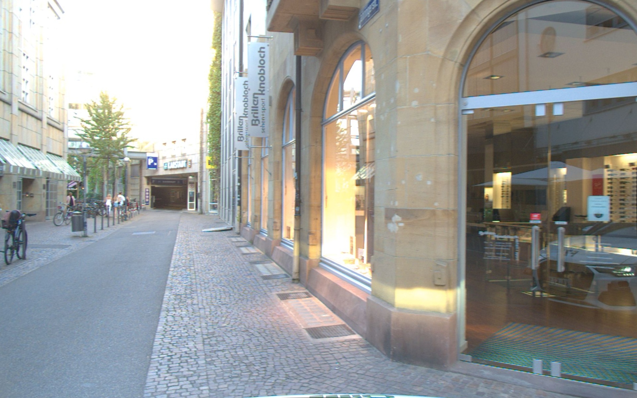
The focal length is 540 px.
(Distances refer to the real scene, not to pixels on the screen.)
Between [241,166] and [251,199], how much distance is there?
144 centimetres

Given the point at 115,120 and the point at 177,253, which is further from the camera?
the point at 115,120

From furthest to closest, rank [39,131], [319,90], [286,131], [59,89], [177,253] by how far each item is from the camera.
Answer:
[59,89] → [39,131] → [177,253] → [286,131] → [319,90]

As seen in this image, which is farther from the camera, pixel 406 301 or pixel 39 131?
pixel 39 131

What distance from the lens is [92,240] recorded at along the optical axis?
1971cm

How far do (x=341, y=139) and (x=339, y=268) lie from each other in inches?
85.6

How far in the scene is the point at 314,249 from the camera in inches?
338

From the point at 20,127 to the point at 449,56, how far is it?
26918 millimetres

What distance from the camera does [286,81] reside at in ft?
36.4

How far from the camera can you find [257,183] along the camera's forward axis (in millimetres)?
16171

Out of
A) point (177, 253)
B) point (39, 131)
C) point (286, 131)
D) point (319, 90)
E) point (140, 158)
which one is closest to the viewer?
point (319, 90)

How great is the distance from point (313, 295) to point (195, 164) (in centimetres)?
3762

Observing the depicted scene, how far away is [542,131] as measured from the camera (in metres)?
16.4

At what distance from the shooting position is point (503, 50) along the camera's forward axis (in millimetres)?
6229

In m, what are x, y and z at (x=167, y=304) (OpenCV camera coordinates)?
(-2.19, 1.45, 7.49)

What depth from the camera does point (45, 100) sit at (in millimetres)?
30303

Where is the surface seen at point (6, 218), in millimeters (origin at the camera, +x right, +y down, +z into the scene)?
(-7069, 475, 11943)

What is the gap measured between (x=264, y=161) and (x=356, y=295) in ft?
33.7

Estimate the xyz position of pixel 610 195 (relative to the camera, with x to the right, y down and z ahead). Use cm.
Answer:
(228, 0, 425)

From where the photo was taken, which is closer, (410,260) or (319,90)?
(410,260)

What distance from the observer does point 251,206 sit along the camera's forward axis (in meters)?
20.1

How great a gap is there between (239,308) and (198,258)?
5.96 m

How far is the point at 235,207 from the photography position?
76.9ft
